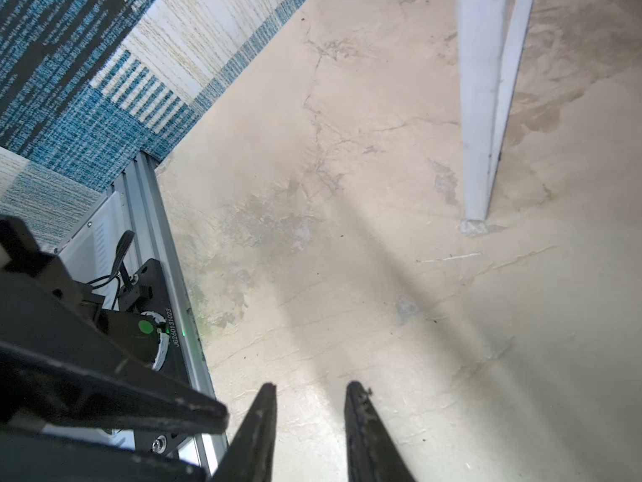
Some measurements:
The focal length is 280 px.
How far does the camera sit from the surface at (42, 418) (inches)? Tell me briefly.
From the lens, the surface at (42, 418) is about 4.0 in away.
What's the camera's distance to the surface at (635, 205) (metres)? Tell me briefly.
The camera sees the surface at (635, 205) at a depth of 0.164 m.
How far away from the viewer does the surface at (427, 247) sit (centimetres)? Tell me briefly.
The camera sees the surface at (427, 247) at a depth of 20.7 cm.
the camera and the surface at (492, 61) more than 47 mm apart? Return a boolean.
True
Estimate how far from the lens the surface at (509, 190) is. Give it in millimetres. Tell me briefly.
The camera is separated from the surface at (509, 190) by 195 mm.
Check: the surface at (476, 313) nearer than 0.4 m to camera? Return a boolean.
True
